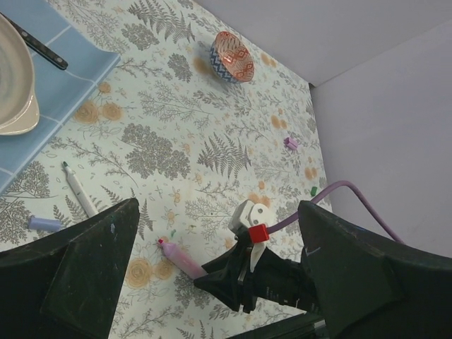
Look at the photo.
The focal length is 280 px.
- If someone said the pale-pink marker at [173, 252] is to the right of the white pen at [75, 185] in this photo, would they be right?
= yes
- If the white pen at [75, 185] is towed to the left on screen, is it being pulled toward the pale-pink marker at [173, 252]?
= no
